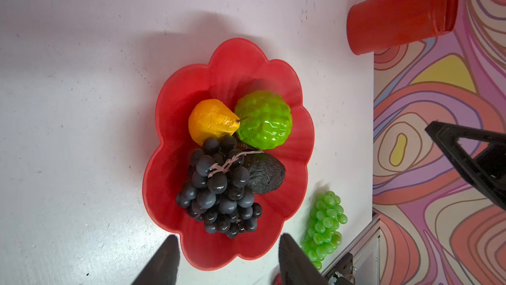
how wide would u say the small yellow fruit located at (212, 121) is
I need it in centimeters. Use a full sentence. A gripper closing on the small yellow fruit located at (212, 121) needs an opening of about 5 centimeters.
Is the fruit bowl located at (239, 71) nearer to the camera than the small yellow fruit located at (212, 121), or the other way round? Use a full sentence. In this photo, of the small yellow fruit located at (212, 121) and the fruit bowl located at (239, 71), the one closer to the camera is the small yellow fruit.
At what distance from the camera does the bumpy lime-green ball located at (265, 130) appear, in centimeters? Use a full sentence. The range from the camera to the bumpy lime-green ball located at (265, 130) is 23 centimeters.
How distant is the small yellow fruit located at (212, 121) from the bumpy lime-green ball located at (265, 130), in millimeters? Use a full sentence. Going straight from the bumpy lime-green ball located at (265, 130) to the small yellow fruit located at (212, 121) covers 66 millimeters.
